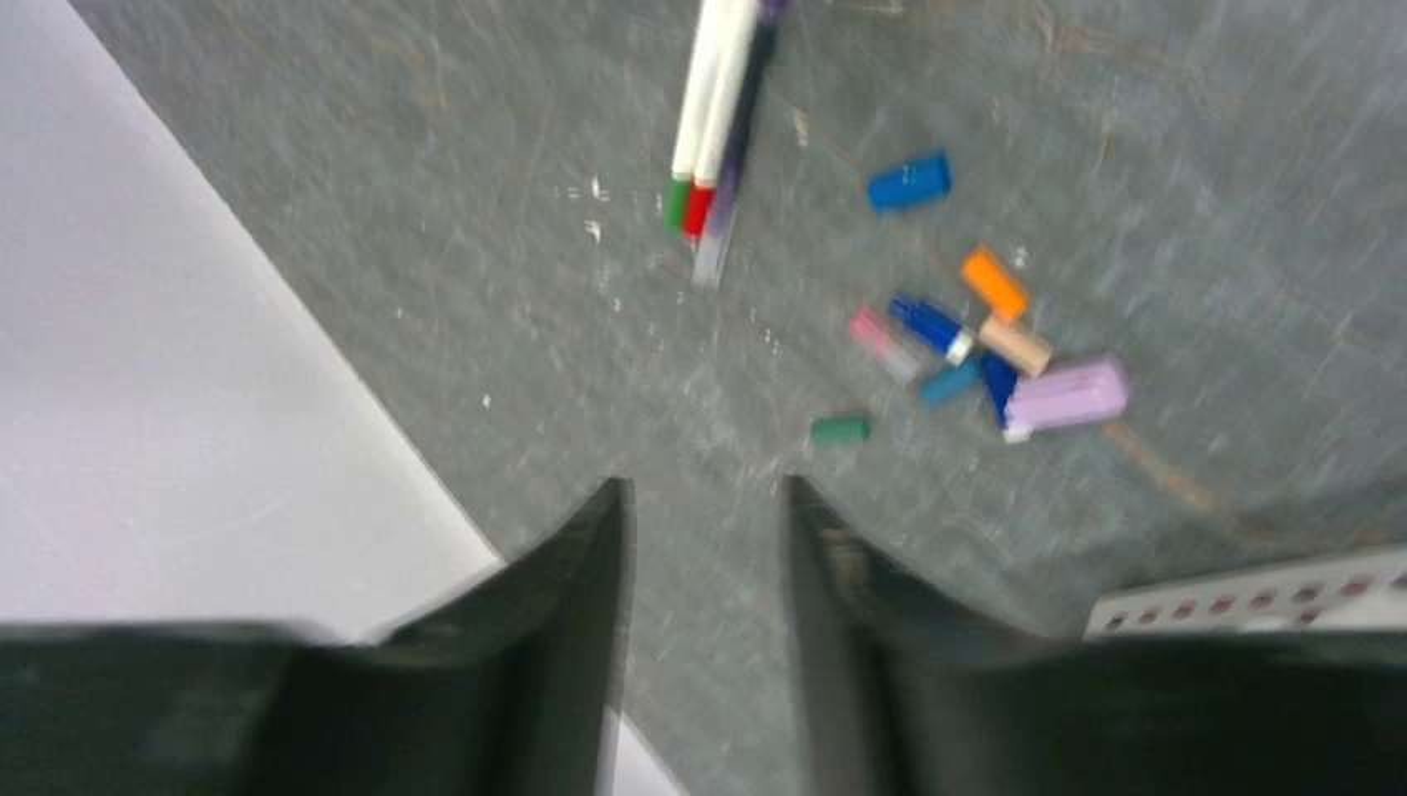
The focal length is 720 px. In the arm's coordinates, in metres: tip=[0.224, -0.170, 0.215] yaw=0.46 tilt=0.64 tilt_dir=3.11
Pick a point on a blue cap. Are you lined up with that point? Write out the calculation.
Blue cap: at (916, 183)
Spot straight below the gripper: (985, 207)
Offset right in the picture ~ -0.025 m
Offset up in the picture ~ 0.009 m
Picture right, in the arm's axes = (cos(yaw), sin(yaw)) = (cos(0.46), sin(0.46)) = (0.896, 0.444)
Picture up, in the arm's axes = (-sin(yaw), cos(yaw)) = (-0.444, 0.896)
Move = offset right * picture right + offset up * picture up = -0.025 * (0.896, 0.444) + 0.009 * (-0.444, 0.896) = (-0.026, -0.003) m
Goal = tip + move = (0.224, -0.170) + (-0.026, -0.003) = (0.198, -0.173) m
Distance to move = sqrt((-0.026)**2 + (-0.003)**2) = 0.026 m
Lined up (within 0.02 m)? 0.026 >= 0.02, so no
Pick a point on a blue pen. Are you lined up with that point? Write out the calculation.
Blue pen: at (929, 324)
Spot straight below the gripper: (985, 207)
Offset right in the picture ~ -0.011 m
Offset up in the picture ~ -0.053 m
Picture right, in the arm's axes = (cos(yaw), sin(yaw)) = (cos(0.46), sin(0.46)) = (0.896, 0.444)
Picture up, in the arm's axes = (-sin(yaw), cos(yaw)) = (-0.444, 0.896)
Move = offset right * picture right + offset up * picture up = -0.011 * (0.896, 0.444) + (-0.053) * (-0.444, 0.896) = (0.014, -0.052) m
Goal = tip + move = (0.224, -0.170) + (0.014, -0.052) = (0.238, -0.222) m
Distance to move = sqrt(0.014**2 + (-0.052)**2) = 0.054 m
Lined up (within 0.02 m)? 0.054 >= 0.02, so no
